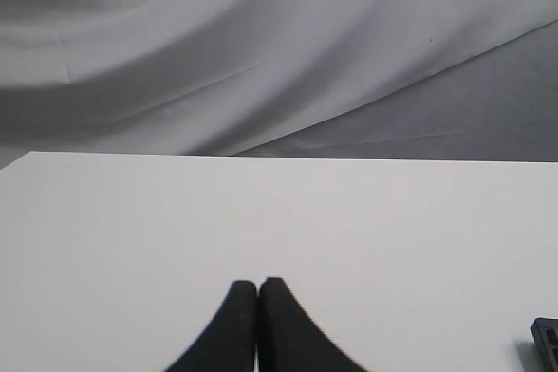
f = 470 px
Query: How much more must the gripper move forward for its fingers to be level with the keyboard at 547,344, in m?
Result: Around 0.159 metres.
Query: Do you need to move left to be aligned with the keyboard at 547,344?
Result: No.
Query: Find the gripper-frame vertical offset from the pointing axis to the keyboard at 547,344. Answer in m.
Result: 0.122 metres down.
